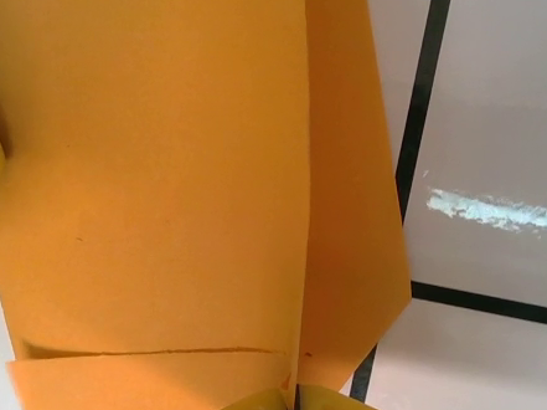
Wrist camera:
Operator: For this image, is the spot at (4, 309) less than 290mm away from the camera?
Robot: Yes.
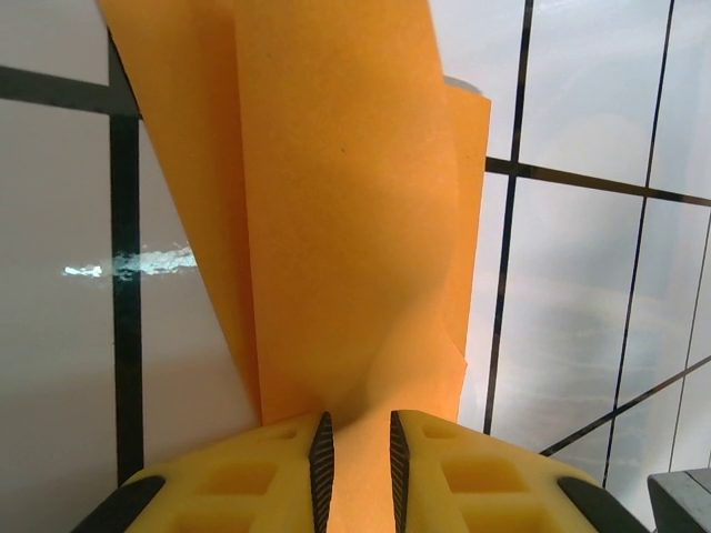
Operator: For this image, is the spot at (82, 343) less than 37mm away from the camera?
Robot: No.
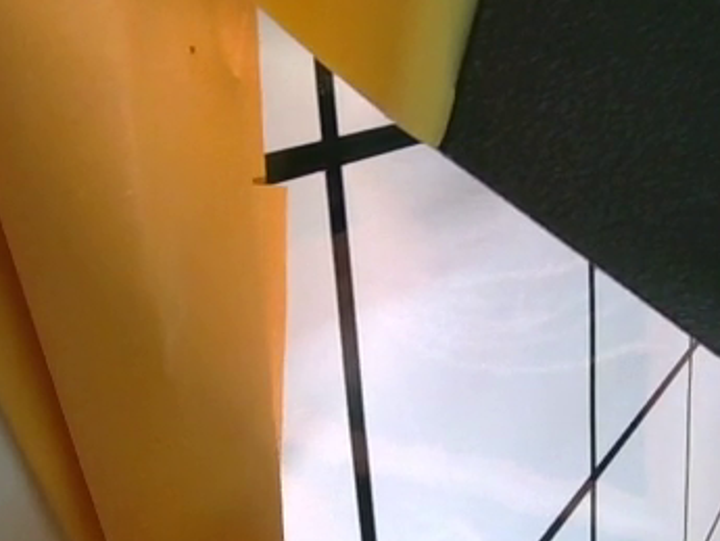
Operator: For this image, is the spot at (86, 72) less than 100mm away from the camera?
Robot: Yes.
